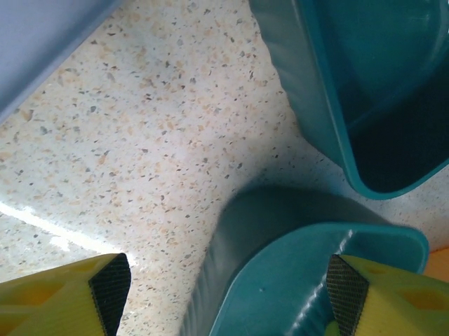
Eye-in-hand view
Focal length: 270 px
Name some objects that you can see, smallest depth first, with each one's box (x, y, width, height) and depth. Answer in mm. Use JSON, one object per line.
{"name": "blue-gray plastic tray", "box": [0, 0, 121, 122], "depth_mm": 116}
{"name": "green object", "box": [250, 0, 199, 199], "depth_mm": 196}
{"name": "green object", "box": [180, 188, 249, 148], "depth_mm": 251}
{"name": "orange object", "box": [424, 248, 25, 34], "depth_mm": 372}

